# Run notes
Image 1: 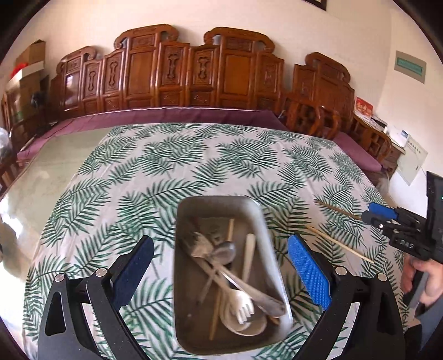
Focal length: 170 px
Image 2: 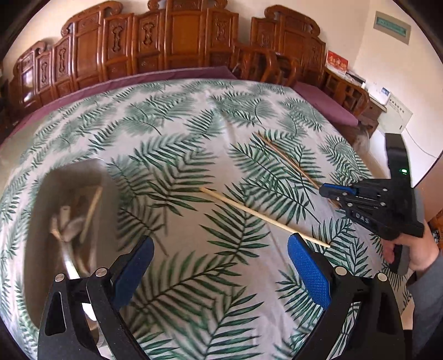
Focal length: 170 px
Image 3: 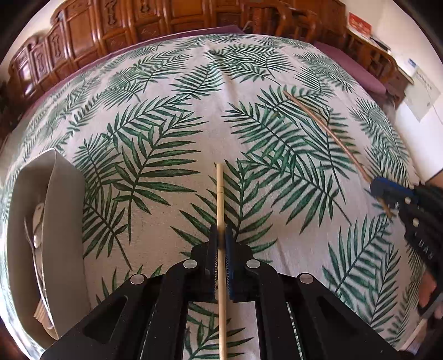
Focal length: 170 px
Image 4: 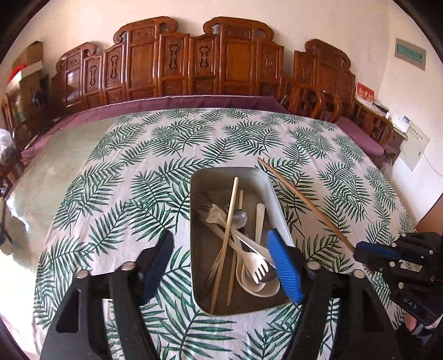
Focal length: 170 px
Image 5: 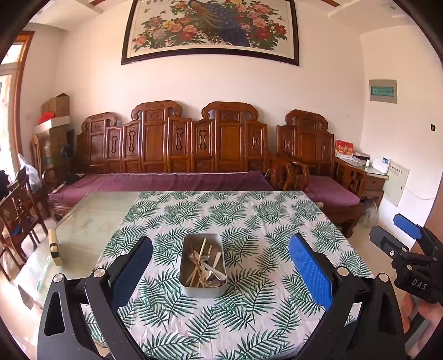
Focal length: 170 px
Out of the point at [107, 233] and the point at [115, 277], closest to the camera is the point at [115, 277].
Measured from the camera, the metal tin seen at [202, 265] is 17.9 inches away.
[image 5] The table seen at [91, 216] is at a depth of 25.8 inches.
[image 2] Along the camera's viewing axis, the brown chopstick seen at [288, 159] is 11.1 inches out.
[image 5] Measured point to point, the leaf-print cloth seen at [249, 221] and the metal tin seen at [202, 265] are 12.2 inches apart.
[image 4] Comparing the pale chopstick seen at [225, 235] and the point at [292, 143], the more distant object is the point at [292, 143].
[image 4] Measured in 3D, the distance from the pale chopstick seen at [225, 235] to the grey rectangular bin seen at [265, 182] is 4.3 inches.
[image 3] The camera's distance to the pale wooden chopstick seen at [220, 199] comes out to 5.4 inches.
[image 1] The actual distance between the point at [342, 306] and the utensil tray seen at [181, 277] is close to 8.0 inches.
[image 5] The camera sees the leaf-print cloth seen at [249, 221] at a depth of 27.5 inches.
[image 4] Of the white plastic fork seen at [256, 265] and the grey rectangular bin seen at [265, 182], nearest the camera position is the white plastic fork.
